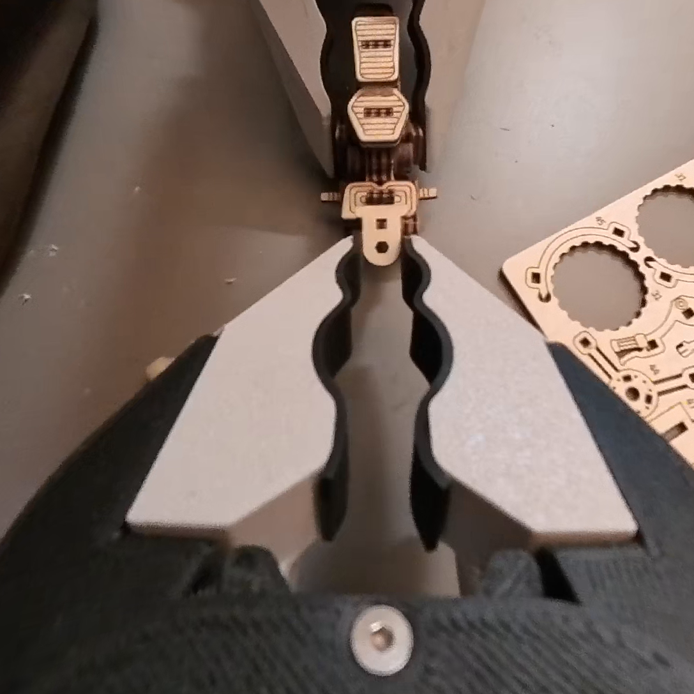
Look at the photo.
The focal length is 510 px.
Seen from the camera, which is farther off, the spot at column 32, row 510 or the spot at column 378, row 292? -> the spot at column 378, row 292
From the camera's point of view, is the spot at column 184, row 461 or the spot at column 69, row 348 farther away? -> the spot at column 69, row 348
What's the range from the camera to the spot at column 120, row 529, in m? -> 0.070 m
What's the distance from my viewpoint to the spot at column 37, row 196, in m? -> 0.205 m
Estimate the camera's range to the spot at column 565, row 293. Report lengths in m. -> 0.179 m
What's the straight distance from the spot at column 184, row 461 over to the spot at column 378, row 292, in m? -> 0.120 m
